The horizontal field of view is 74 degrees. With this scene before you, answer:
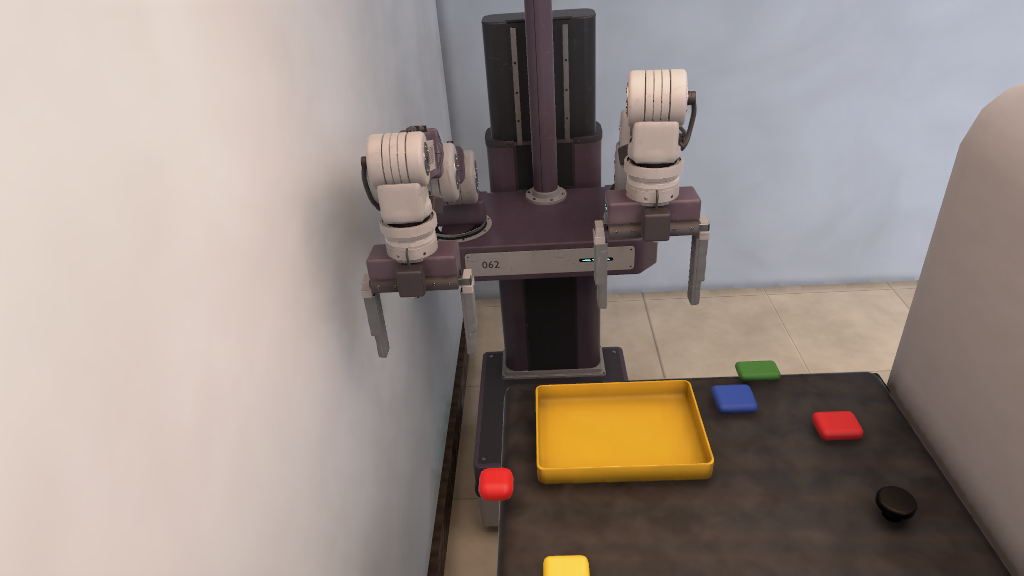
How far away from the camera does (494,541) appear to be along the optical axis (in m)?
1.660

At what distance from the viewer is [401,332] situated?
4.404 feet

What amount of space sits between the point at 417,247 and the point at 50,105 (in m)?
0.447

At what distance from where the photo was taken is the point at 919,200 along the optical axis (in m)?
2.322

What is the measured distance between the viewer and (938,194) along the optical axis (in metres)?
2.309

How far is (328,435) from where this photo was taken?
87.9 cm

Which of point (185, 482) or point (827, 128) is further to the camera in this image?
point (827, 128)

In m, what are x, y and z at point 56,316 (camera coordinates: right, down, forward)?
(-0.272, 0.017, 0.402)

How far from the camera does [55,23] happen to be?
0.413m

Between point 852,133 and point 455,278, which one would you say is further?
point 852,133

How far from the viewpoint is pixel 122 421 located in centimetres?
46.0

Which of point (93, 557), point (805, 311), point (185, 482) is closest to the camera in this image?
point (93, 557)

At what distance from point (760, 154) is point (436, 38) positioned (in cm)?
111.9

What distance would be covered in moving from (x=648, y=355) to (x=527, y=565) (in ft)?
5.030

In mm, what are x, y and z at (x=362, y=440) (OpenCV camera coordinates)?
(-229, 234, 1035)

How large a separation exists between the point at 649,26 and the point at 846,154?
0.803m

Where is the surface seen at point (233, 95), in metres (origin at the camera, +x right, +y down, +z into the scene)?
(-0.268, -0.185, 0.649)

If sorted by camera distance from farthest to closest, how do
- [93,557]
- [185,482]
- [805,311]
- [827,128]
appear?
1. [805,311]
2. [827,128]
3. [185,482]
4. [93,557]

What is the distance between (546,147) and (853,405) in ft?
2.481

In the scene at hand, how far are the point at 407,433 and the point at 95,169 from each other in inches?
38.86

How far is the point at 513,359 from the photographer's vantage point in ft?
5.828

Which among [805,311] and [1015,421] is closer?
[1015,421]

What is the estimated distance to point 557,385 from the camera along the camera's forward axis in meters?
0.971
